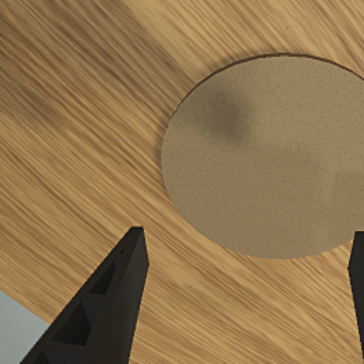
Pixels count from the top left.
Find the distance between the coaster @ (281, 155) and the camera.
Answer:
Maybe 175 mm.
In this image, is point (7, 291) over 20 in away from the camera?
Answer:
no
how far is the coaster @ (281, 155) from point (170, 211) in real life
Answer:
They're about 60 mm apart.
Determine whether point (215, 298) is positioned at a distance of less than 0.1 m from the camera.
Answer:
no
